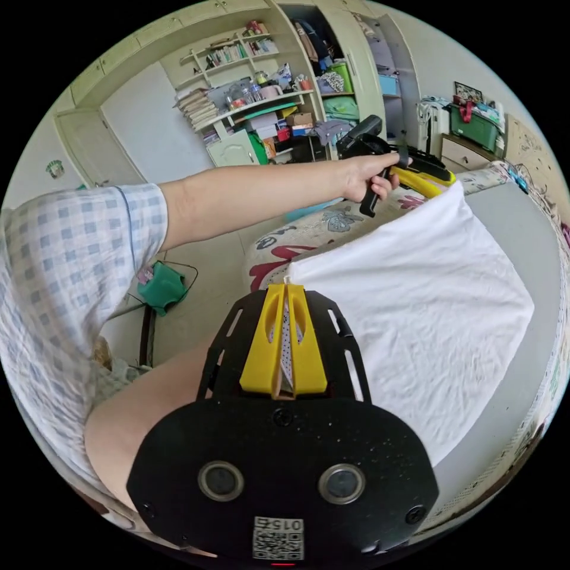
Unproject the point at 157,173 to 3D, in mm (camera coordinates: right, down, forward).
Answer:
(-1518, -1359, 1373)

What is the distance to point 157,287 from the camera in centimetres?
107.4

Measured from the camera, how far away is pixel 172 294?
1.190 metres

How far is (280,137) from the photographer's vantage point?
4.647 feet

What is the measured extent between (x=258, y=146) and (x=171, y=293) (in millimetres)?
1610

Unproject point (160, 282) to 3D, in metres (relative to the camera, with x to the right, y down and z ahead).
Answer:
(-0.943, -0.041, 1.073)

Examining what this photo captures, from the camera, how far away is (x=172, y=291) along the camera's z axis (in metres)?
1.180

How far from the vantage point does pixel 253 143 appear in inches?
50.85

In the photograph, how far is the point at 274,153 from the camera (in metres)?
1.535

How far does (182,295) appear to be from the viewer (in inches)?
49.22

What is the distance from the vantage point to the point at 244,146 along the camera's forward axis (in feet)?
3.941

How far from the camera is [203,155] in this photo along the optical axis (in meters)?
1.467

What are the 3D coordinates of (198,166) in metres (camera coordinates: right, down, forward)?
(-1.033, -1.448, 1.545)

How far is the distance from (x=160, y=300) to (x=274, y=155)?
187.8 cm
